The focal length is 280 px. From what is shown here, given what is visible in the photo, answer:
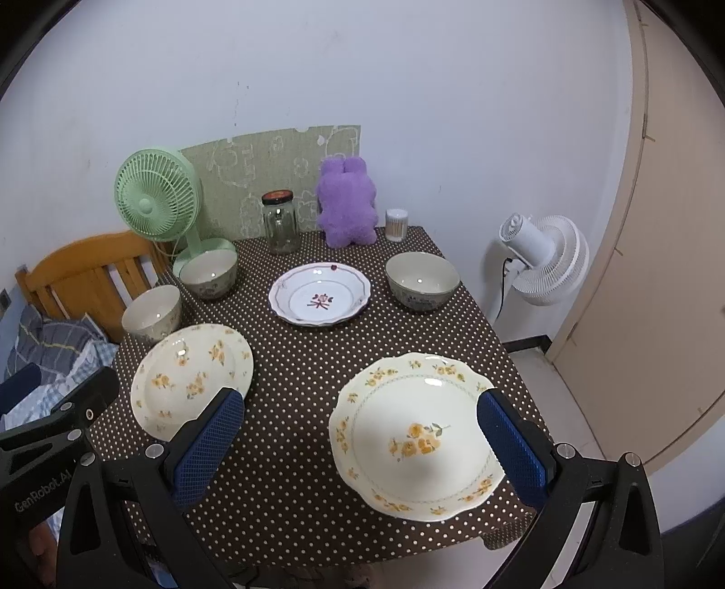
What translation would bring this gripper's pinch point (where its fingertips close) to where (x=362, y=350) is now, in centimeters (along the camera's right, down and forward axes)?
(0.3, 2.3, 28.5)

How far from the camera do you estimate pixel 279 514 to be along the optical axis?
0.23 m

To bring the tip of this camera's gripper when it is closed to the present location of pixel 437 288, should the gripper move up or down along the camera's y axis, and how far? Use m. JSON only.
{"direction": "up", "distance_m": 0.074}

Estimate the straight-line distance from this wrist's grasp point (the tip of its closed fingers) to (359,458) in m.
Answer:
0.19

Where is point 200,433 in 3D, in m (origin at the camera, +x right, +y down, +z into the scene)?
(-0.051, 0.040, 0.073)

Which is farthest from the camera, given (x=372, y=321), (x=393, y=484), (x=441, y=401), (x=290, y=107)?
(x=290, y=107)

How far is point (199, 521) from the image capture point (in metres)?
0.21

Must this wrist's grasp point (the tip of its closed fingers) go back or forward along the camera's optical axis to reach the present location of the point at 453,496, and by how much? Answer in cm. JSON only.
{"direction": "forward", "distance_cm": 10.3}

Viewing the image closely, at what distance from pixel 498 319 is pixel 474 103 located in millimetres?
886

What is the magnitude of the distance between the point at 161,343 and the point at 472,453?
0.47 metres

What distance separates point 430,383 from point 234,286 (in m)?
0.43

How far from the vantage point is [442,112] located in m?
0.56

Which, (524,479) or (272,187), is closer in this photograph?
(524,479)

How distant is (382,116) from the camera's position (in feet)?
1.82

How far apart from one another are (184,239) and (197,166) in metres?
0.22

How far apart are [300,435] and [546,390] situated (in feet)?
4.33

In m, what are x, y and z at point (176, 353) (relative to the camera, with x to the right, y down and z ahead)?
(-0.293, 0.068, 0.373)

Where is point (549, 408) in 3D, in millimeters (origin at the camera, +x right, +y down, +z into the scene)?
(904, 471, 1052)

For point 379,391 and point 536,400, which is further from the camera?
point 536,400

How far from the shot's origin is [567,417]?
3.286ft

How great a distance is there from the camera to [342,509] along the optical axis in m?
0.24

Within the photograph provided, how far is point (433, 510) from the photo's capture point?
0.21 meters

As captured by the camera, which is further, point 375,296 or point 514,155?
point 514,155

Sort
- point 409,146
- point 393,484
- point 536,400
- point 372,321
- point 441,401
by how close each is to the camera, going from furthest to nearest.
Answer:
point 536,400, point 409,146, point 372,321, point 441,401, point 393,484

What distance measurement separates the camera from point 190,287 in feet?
1.43

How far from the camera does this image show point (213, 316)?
1.531ft

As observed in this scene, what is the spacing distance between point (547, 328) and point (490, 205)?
0.87m
